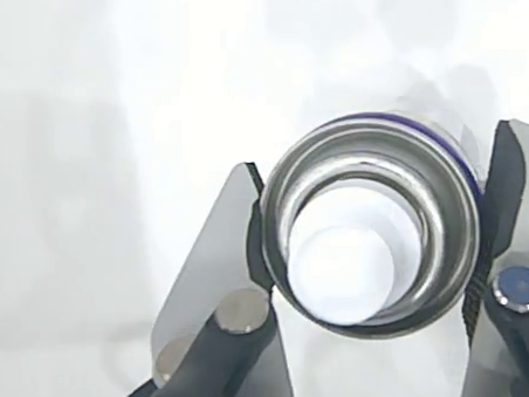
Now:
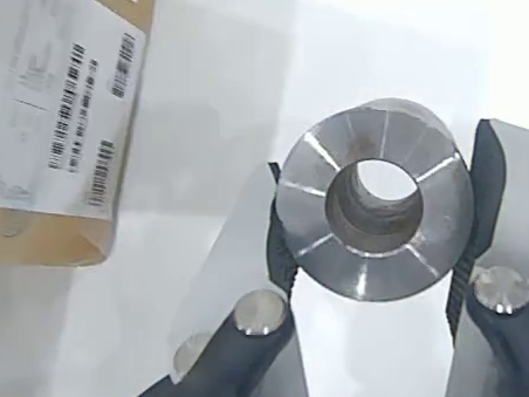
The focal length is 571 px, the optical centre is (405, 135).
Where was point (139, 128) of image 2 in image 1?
out of view
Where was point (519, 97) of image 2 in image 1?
[175, 157]
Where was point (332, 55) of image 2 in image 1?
out of view
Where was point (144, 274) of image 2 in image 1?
out of view
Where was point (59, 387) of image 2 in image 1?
out of view
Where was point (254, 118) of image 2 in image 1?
out of view
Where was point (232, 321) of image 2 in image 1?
on the gripper
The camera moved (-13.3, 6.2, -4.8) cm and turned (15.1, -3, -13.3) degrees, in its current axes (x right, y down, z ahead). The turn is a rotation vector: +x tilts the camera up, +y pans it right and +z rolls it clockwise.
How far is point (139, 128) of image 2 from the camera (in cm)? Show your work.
Same point in image 1: out of view, so can't triangulate
Depth by eye: about 29.2 cm
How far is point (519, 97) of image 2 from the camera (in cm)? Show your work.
Same point in image 1: (175, 157)
Lens distortion: small
Without the rotation = (175, 157) rotated by (-15.1, 3, 13.3) degrees = (186, 257)
Disparity in x = 186 - 519 = -333 px
Pixels from centre = 186 - 405 = -219 px
Depth = (focal length * move right - pixels from centre * move ahead) / disparity = (571 * (-13.3) - (-219) * (-4.8)) / (-333) = (-7594.3 - 1051.2) / (-333) = -8645.5 / (-333) = 26.0 cm
